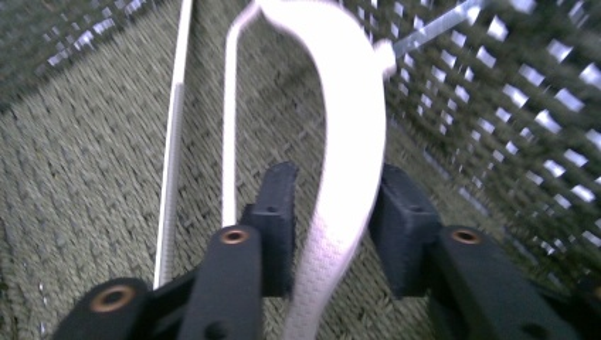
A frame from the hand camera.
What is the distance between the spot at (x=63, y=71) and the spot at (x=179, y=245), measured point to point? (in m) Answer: 0.182 m
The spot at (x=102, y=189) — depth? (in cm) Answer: 20.5 cm
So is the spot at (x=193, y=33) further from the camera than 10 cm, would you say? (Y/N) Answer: Y
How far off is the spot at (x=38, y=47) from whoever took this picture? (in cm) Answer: 22.9 cm
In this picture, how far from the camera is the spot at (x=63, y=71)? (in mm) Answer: 245 mm
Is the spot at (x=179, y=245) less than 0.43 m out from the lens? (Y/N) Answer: Y
